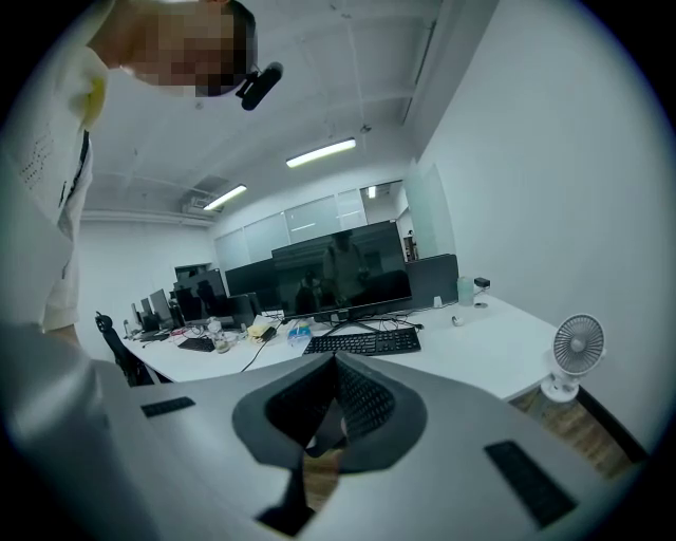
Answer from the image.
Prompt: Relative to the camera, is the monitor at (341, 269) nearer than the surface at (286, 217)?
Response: Yes.

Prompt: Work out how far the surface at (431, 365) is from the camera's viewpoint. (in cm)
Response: 38.3 cm.

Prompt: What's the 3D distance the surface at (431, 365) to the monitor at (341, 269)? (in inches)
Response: 19.4 in.

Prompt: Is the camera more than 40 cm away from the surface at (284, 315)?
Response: Yes.

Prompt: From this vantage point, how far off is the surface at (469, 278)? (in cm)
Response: 62.0 cm.

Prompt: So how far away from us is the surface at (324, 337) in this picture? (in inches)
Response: 25.9 in.

